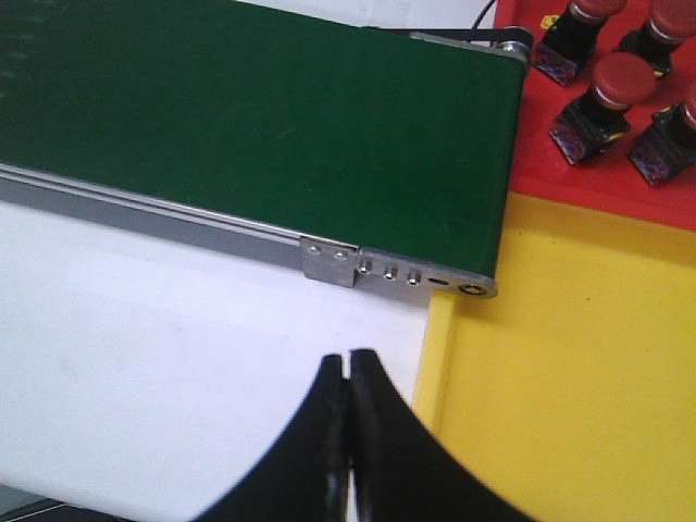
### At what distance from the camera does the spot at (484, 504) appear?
That's 63 mm.

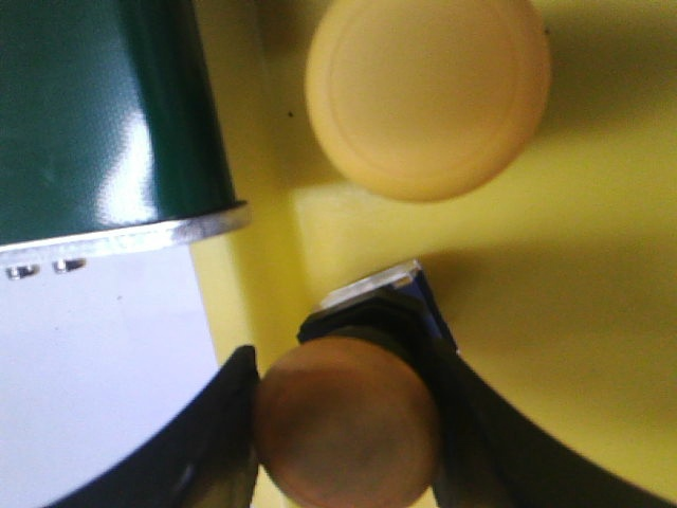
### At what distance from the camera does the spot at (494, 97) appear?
That's 81 mm.

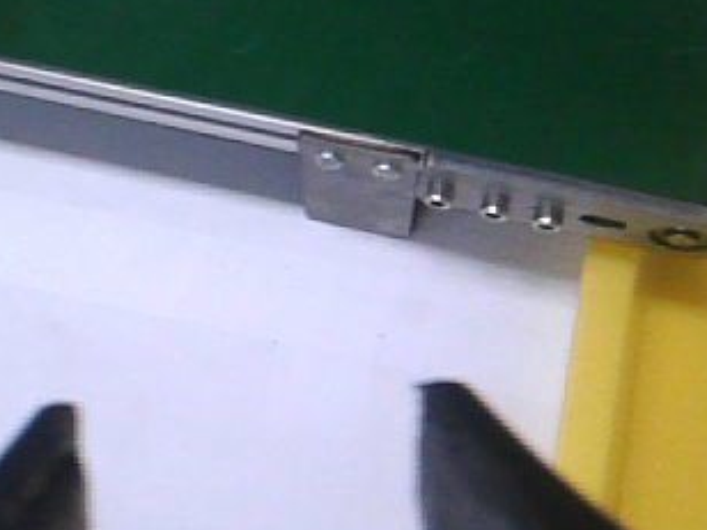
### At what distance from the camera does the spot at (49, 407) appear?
That's 340 mm.

